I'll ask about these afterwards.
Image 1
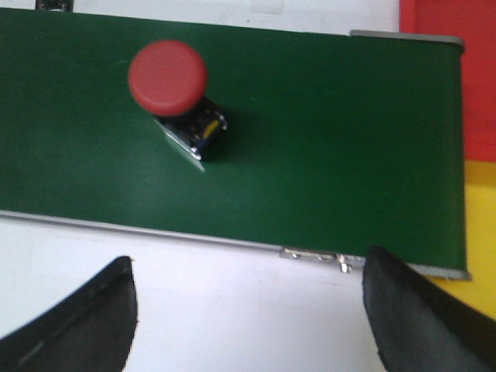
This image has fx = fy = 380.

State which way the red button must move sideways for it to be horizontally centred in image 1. right
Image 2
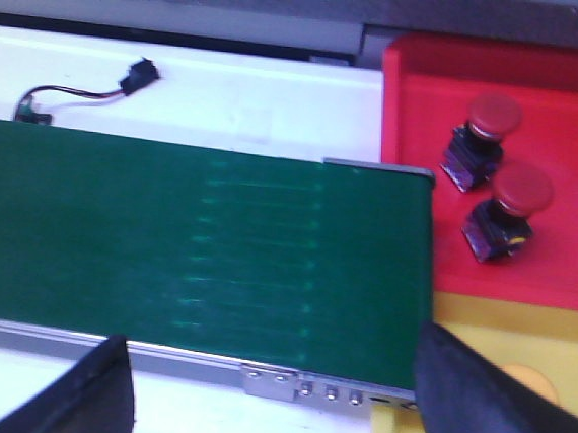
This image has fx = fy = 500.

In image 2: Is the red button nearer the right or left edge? right
